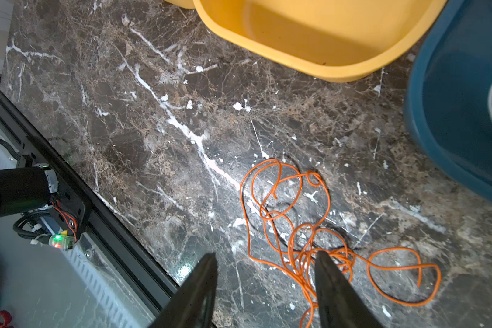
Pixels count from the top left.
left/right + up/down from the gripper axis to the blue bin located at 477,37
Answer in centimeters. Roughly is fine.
15 centimeters to the right, then 9 centimeters up
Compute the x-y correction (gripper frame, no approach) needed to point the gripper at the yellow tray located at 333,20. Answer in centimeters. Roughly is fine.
6 centimeters to the right, then 10 centimeters up
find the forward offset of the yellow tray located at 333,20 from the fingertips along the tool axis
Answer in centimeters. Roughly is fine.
~14 centimeters
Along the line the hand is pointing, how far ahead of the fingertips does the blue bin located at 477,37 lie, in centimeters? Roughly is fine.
~9 centimeters
